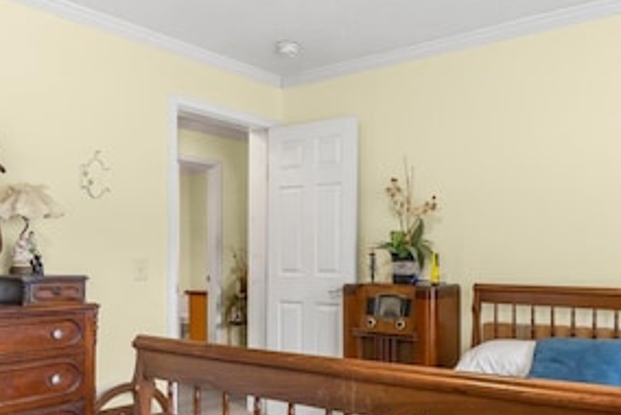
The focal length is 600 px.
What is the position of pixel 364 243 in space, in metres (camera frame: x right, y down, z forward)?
(0.40, 0.26, 4.19)

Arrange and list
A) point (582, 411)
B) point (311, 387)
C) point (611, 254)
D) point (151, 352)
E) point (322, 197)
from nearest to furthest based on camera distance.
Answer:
1. point (582, 411)
2. point (311, 387)
3. point (151, 352)
4. point (611, 254)
5. point (322, 197)

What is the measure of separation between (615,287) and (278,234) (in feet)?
8.04

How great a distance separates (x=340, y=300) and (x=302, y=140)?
3.94 ft

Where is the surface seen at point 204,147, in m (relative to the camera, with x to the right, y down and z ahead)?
(-0.97, -0.55, 6.18)

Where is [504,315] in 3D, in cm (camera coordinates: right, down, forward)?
(117, 65, 340)

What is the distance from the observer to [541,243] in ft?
10.8

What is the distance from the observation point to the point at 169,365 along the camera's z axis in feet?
5.78

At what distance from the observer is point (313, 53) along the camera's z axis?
13.8 ft

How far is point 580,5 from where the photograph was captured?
3.20 m

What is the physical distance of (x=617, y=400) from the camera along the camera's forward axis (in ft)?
2.98

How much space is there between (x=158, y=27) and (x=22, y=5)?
693 mm

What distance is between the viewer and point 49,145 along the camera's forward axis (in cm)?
357

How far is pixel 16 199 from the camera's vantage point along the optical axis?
10.3 feet

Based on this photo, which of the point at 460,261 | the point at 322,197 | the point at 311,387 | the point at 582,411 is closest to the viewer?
the point at 582,411

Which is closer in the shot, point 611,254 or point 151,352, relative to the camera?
point 151,352

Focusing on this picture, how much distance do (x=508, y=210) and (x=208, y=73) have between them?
2236mm

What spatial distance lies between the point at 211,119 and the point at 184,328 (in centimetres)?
304

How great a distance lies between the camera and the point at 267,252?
4677mm

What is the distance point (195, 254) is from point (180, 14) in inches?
136

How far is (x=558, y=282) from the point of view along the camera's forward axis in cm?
320

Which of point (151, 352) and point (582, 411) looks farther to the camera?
point (151, 352)

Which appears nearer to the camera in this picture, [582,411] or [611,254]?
[582,411]
